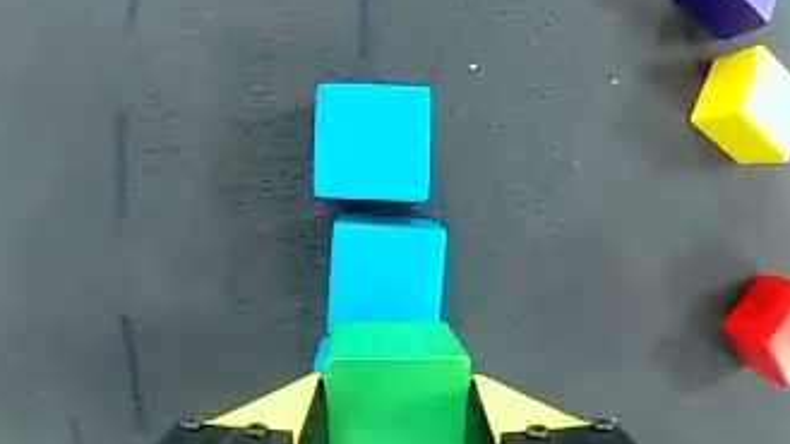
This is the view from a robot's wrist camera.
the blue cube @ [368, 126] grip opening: 1.2 in
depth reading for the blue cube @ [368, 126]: 5.0 in
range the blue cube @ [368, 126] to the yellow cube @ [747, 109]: 4.8 in
